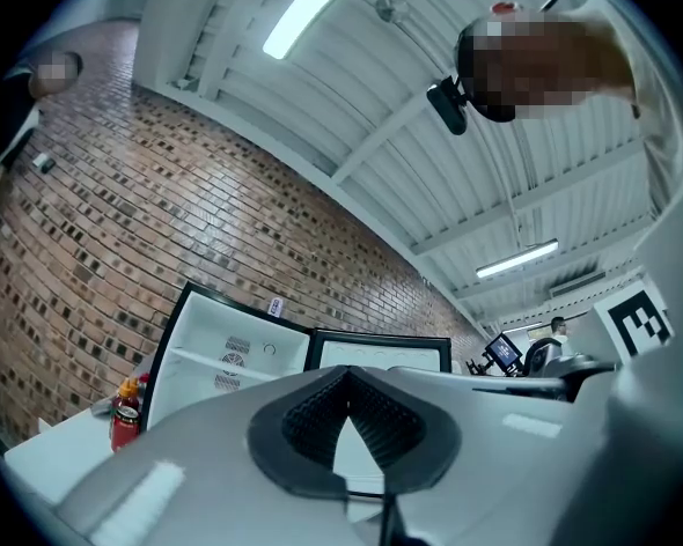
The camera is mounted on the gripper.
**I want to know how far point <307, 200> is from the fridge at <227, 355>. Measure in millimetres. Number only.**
1164

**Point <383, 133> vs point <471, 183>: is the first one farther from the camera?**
nope

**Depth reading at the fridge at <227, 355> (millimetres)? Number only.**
524

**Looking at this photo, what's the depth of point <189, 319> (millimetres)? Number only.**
398

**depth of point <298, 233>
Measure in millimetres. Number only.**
1133

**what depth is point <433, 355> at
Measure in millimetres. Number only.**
425

